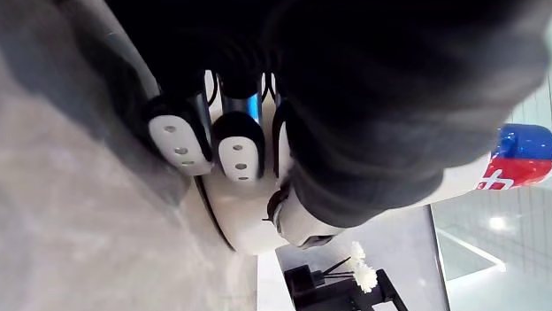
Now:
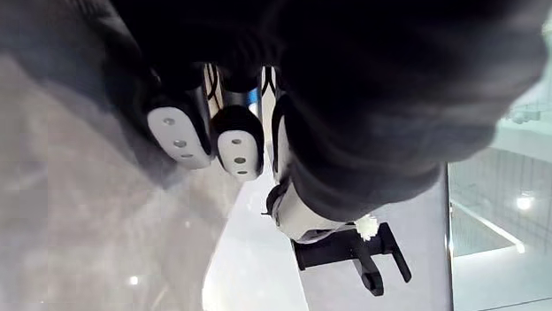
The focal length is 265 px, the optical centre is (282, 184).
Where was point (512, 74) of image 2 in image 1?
on the gripper
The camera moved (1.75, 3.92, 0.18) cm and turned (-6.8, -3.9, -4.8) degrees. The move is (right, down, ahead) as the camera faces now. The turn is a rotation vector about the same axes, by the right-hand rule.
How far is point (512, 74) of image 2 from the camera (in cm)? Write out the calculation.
Match in image 1: it moves with the camera, so can't triangulate
Depth ≈ 4.5 cm
